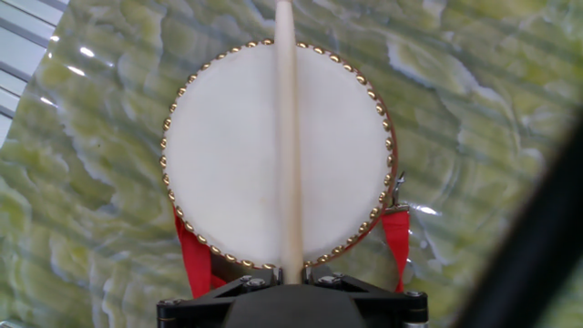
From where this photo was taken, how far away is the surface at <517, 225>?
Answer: 38.3 centimetres.
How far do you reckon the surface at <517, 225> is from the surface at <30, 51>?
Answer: 49.9 centimetres.
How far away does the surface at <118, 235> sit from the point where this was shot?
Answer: 40.4 centimetres.
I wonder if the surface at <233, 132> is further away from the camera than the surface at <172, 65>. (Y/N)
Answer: N.
